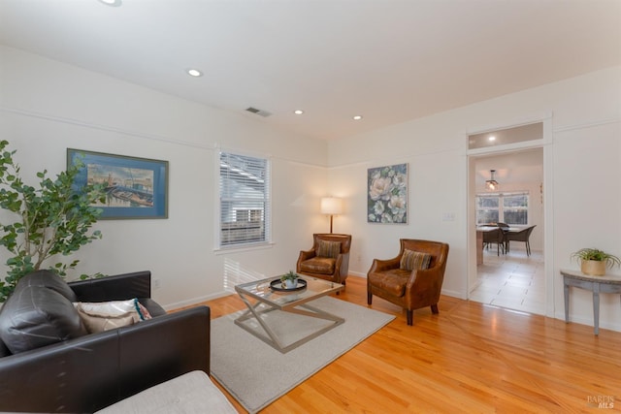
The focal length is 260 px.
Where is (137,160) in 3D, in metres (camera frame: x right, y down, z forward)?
(-2.06, -0.55, 3.07)

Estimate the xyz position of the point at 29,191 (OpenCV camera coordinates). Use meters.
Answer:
(-2.33, -0.13, 2.15)

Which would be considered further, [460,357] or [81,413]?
[460,357]

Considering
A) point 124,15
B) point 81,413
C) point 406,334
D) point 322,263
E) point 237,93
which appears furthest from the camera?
point 322,263

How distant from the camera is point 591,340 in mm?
2500

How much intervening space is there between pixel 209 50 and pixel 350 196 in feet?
11.2

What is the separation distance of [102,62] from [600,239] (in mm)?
5517

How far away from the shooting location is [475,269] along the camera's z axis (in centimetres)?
420

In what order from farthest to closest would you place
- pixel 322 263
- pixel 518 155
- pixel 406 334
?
pixel 518 155 > pixel 322 263 > pixel 406 334

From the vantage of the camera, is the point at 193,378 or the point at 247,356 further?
the point at 247,356

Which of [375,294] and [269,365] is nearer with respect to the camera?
[269,365]

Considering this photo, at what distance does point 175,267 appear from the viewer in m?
3.35

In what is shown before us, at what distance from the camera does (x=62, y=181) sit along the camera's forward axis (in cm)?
223

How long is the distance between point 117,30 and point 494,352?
14.0ft

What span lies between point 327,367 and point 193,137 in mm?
3191

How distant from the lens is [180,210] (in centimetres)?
341

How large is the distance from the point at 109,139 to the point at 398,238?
4.22 m

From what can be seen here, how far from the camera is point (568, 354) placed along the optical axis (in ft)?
7.48

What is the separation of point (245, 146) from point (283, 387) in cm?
326

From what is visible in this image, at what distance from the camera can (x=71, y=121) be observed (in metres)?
2.67

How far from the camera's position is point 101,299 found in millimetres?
2254

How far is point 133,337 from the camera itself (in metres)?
1.32

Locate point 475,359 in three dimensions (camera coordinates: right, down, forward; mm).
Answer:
(1426, 1313, 2229)
